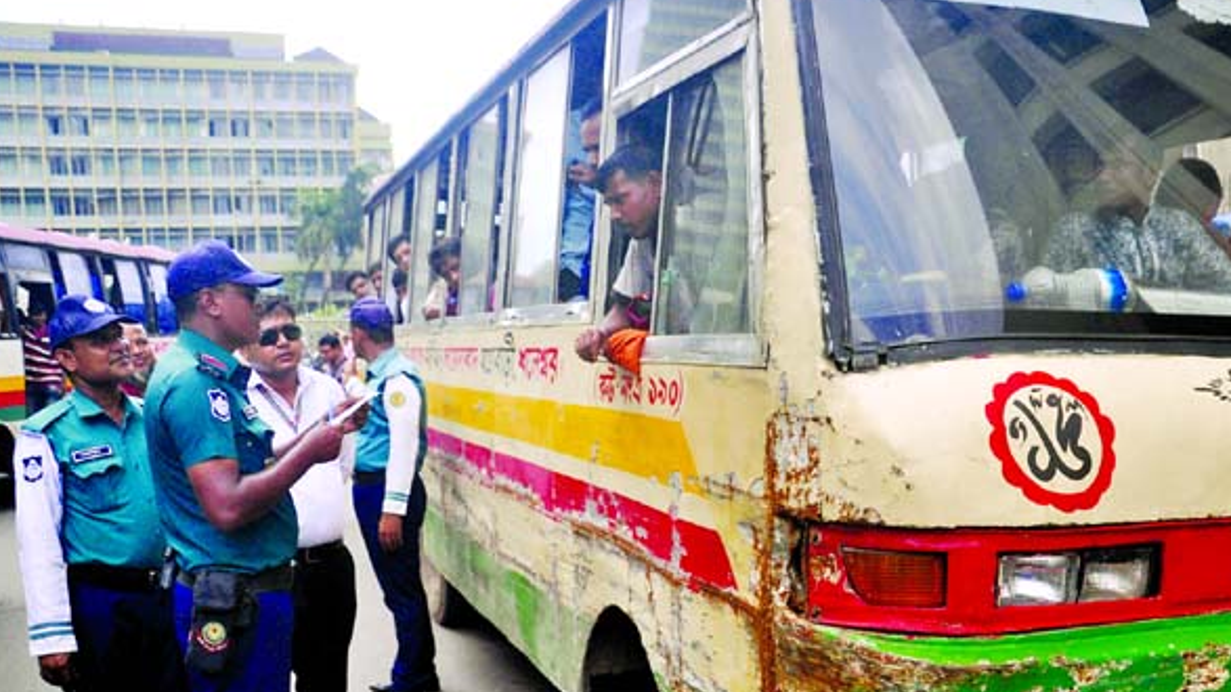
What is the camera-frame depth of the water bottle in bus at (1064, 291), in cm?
278.5
